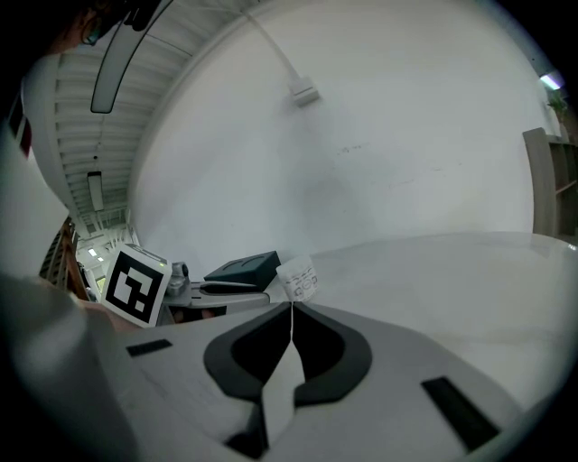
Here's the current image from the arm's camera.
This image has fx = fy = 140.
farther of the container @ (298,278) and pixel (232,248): pixel (232,248)
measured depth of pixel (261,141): 0.458 metres
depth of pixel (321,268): 0.376 metres
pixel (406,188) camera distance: 0.333 metres
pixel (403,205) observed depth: 0.350 metres
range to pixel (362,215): 0.406 metres
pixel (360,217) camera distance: 0.410 metres
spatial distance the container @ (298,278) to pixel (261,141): 0.502 metres
